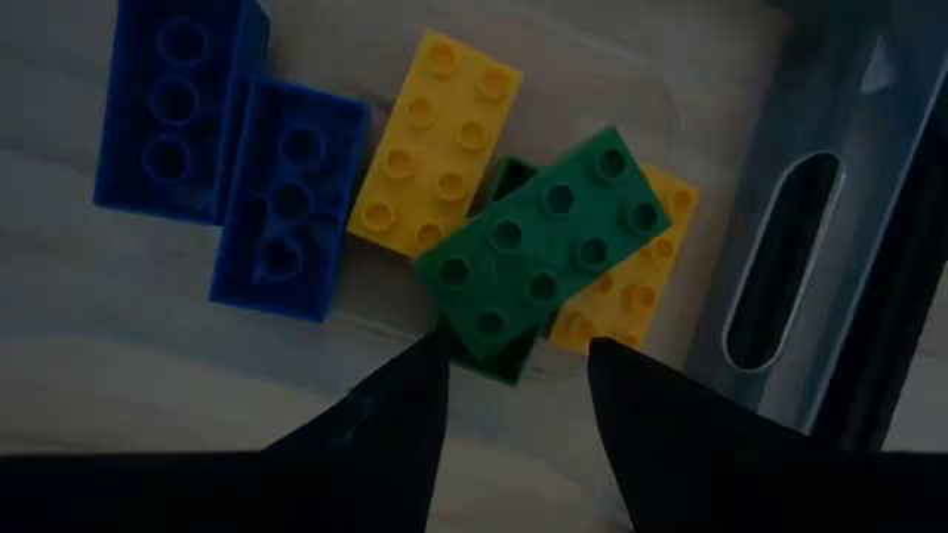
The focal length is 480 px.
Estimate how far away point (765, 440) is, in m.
0.060
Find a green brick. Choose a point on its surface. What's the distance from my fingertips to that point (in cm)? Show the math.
Where the fingertips would meet: pixel (525, 351), depth ≈ 10.9 cm
Green brick: pixel (581, 216), depth ≈ 12.8 cm
Ahead = object depth - fingertip depth = 12.8 - 10.9 = 1.9 cm
Right of the fingertips ≈ 1.7 cm
Down from the fingertips ≈ -3.2 cm
Straight-line distance = √(ahead² + right² + down²) = √(1.9² + 1.7² + (-3.2)²) = 4.1 cm
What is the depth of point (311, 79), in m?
0.159
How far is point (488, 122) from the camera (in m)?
0.141
